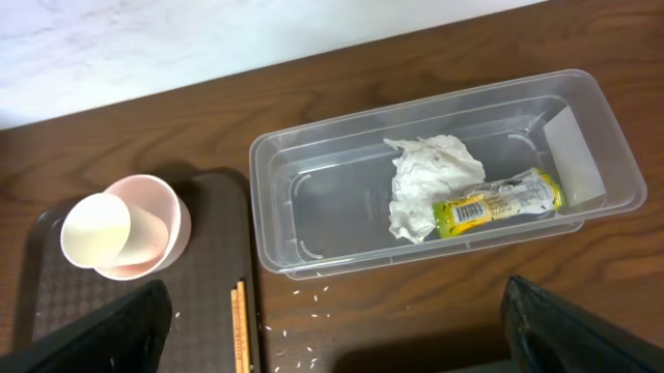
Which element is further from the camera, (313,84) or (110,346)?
(313,84)

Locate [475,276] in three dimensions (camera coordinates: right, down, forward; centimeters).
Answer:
(15.6, 9.7, 35.6)

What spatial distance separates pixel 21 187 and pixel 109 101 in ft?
0.57

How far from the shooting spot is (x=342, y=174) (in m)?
0.41

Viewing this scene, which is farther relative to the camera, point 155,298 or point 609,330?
point 155,298

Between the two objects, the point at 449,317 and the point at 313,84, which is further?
the point at 313,84

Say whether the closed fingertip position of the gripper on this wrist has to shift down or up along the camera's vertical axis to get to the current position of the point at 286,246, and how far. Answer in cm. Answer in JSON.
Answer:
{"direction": "down", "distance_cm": 3.5}

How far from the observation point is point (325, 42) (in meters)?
0.45

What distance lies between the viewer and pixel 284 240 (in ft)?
1.26

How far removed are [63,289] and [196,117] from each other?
274mm

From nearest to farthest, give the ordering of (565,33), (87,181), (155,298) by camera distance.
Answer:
(155,298)
(565,33)
(87,181)

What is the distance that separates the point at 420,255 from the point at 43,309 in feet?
1.52

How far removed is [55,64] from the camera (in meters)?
0.41

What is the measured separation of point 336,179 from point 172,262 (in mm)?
219

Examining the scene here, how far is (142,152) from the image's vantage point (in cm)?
46.3

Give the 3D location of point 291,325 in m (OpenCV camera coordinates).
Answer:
(-0.042, 0.155, 0.369)

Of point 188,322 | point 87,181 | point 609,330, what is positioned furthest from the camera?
point 87,181

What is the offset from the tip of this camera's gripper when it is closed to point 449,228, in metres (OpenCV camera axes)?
(0.121, 0.009, 0.243)

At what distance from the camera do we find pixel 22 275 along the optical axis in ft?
1.42

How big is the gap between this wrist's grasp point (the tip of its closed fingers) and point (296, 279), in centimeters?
29.5

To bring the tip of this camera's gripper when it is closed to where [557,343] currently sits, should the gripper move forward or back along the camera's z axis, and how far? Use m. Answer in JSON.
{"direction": "back", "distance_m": 0.021}

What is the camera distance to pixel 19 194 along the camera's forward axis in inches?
18.68

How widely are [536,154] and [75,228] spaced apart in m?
0.50

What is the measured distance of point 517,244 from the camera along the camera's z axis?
0.36 m

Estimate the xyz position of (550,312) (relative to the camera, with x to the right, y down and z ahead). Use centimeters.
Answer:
(5.0, 2.9, 7.5)

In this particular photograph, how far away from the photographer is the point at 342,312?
36.5 cm

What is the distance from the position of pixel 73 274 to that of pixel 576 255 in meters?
0.59
